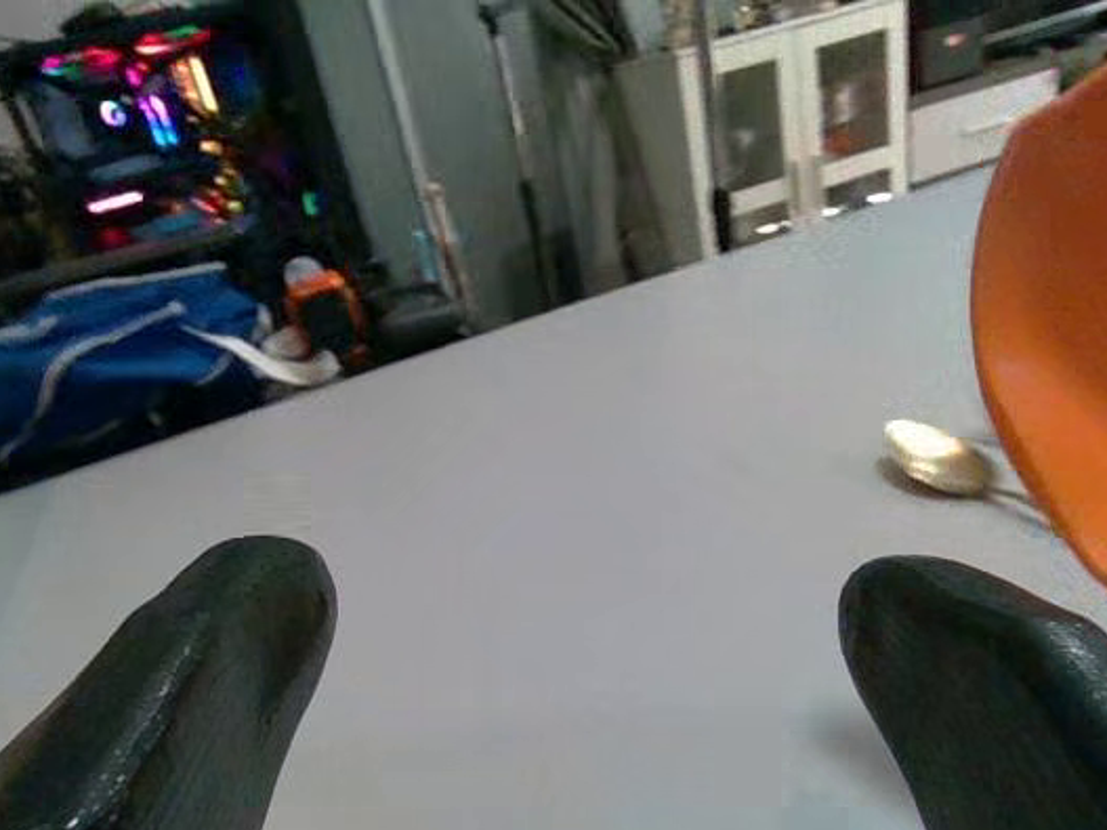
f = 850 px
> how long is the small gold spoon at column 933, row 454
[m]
I'd say 0.055 m.
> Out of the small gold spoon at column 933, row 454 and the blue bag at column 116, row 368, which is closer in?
The small gold spoon sits closer.
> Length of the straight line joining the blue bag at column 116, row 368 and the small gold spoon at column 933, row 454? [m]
0.721 m or so.
